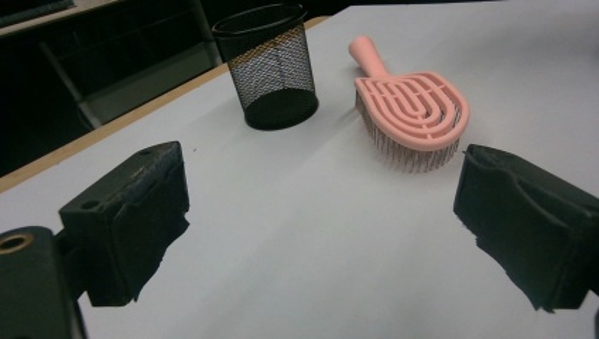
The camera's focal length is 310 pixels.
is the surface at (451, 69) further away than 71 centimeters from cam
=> nope
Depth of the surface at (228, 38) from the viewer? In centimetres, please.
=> The camera is 26.0 centimeters from the surface at (228, 38).
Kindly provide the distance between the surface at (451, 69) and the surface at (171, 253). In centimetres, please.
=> It's about 33.6 centimeters.
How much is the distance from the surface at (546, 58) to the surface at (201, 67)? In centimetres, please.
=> Straight line: 177.3 centimeters.
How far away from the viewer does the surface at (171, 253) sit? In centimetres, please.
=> Close to 21.2 centimeters.
